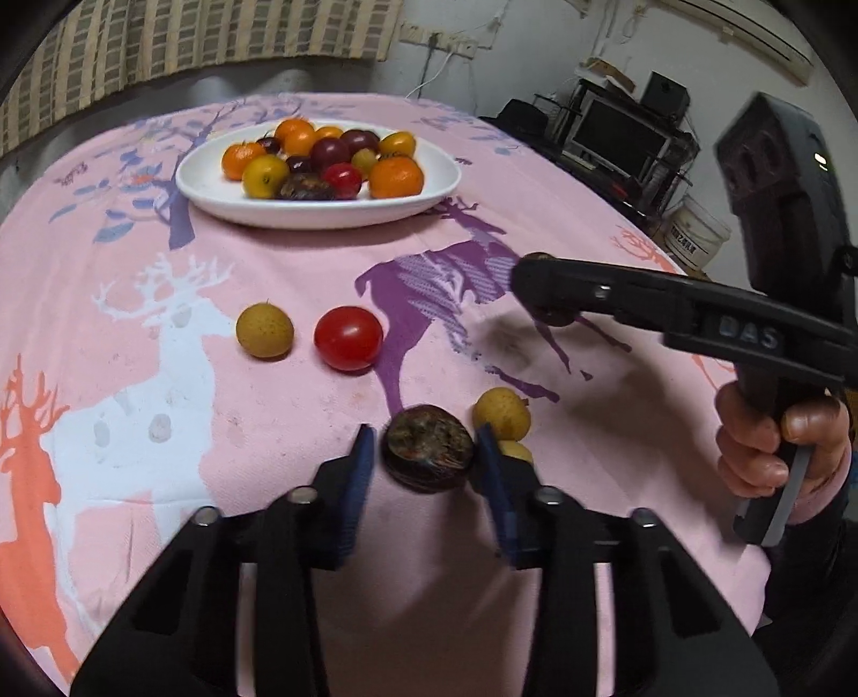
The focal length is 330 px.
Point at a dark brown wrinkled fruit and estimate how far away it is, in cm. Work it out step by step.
Position in the image: (427, 449)
Endpoints: (382, 449), (473, 449)
Apparent size = 473 - 382 = 91 px
Real size ≈ 3.3 cm
Depth = focal length × real size / apparent size = 330 × 3.3 / 91 = 12.0 cm
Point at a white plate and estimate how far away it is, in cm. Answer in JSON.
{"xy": [201, 180], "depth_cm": 20.7}
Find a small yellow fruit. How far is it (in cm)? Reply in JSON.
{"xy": [263, 327], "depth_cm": 13.2}
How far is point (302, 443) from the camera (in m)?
0.12
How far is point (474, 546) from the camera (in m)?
0.11
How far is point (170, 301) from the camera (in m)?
0.14
